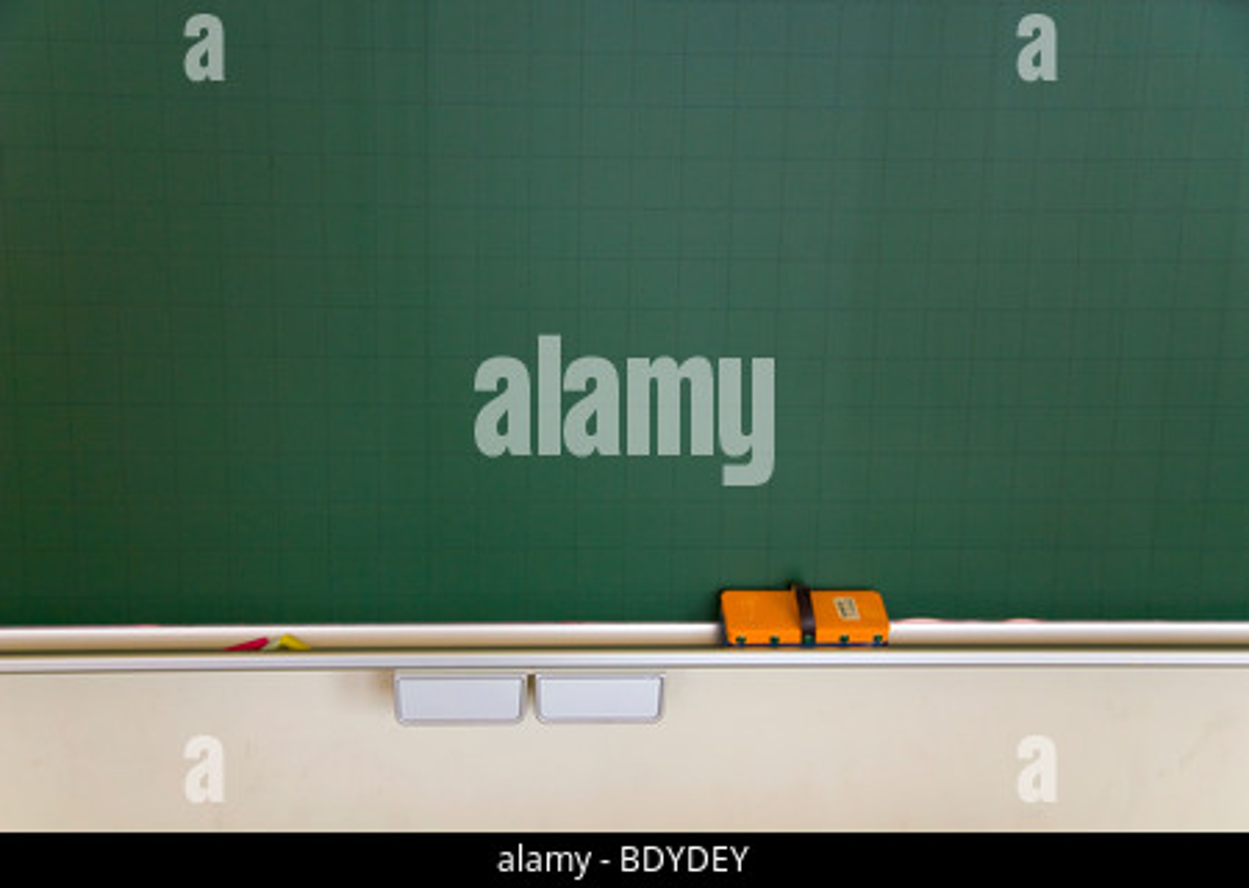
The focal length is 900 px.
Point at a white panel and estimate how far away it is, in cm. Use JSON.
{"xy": [600, 697], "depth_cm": 81.8}
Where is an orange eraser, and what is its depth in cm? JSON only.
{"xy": [803, 617], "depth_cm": 81.2}
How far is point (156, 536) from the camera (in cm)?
81.2
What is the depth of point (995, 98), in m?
0.789
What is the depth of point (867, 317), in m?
0.809
